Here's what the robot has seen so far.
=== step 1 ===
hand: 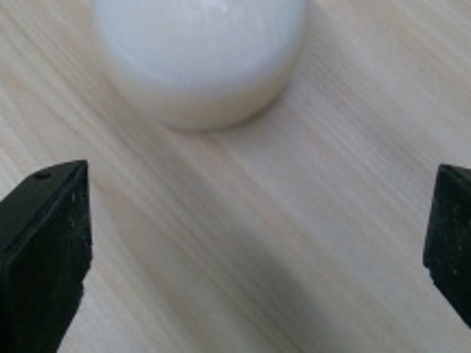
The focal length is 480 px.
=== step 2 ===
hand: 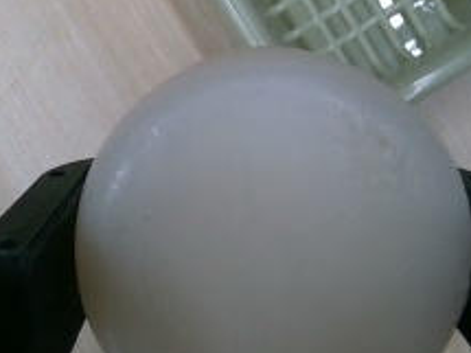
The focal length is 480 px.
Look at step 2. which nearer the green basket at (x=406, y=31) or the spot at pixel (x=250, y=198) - The spot at pixel (x=250, y=198).
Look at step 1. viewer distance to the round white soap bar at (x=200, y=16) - 5.1in.
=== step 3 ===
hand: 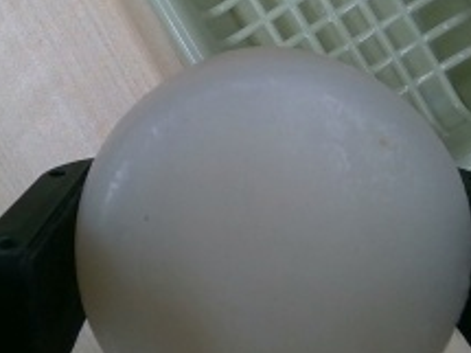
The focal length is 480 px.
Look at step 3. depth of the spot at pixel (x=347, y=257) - 2.9in.
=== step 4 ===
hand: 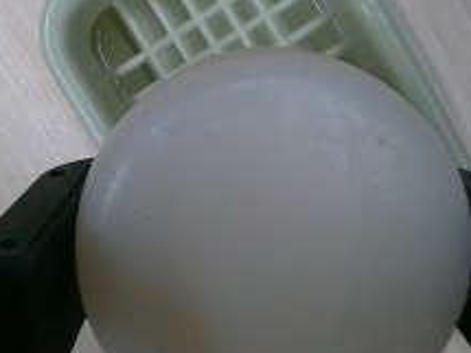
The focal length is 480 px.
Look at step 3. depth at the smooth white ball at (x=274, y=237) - 2.9in.
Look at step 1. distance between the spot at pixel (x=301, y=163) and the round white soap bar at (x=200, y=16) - 2.4in.
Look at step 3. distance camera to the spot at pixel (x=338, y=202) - 2.8in.
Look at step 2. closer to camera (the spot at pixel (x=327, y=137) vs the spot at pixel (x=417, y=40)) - The spot at pixel (x=327, y=137).
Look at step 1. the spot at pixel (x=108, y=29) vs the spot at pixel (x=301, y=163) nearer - The spot at pixel (x=108, y=29).
